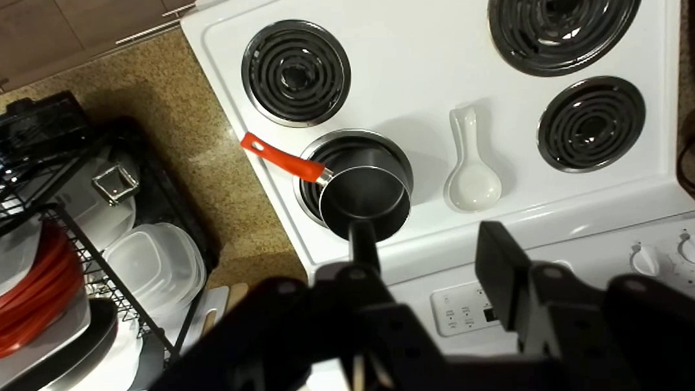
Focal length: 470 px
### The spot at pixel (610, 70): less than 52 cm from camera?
no

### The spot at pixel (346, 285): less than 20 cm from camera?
yes

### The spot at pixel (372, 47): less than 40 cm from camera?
no

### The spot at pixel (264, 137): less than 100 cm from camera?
yes

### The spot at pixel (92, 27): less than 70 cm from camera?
no

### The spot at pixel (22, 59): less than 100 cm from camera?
no

